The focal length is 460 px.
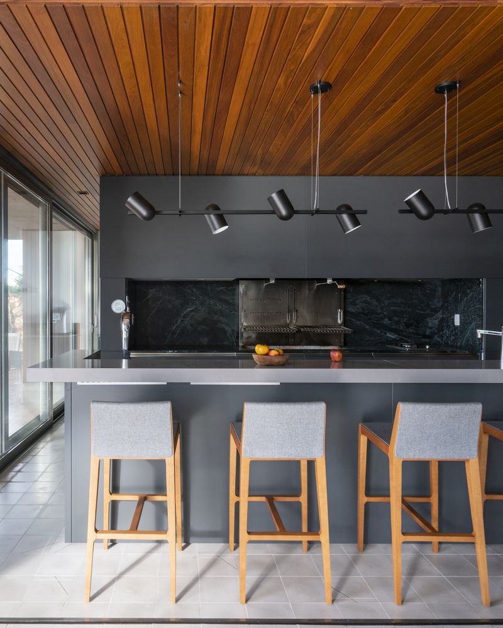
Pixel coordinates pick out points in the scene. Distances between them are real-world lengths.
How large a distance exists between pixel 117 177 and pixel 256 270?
61.6 inches

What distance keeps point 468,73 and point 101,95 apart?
78.0 inches

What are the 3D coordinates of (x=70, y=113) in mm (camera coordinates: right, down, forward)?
(-1141, -1264, 2922)

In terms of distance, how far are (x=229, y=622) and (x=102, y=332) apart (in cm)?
294

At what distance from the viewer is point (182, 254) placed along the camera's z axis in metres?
4.36

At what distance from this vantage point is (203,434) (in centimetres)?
271

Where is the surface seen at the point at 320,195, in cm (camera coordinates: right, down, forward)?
(64, -111, 434)

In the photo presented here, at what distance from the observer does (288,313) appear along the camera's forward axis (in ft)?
15.9

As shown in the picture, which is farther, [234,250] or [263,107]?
[234,250]

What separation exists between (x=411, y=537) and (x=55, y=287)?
15.6ft

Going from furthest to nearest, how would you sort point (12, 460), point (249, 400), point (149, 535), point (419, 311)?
point (419, 311) > point (12, 460) > point (249, 400) > point (149, 535)

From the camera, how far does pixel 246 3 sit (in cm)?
185

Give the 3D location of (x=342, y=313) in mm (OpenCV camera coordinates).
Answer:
(960, -10, 4871)

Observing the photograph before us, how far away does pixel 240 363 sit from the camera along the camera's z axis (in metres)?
2.60

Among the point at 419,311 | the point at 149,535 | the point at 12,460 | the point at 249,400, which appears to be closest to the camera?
the point at 149,535

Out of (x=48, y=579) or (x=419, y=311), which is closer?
(x=48, y=579)

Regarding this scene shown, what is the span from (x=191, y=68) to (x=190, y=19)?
15.6 inches

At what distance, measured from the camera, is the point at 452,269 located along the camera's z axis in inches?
173

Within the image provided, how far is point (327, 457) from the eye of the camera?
271 cm

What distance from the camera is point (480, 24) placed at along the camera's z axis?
1.98m

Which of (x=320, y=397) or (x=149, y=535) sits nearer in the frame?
(x=149, y=535)

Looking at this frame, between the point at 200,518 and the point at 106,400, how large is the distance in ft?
2.89

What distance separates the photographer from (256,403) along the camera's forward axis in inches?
83.0
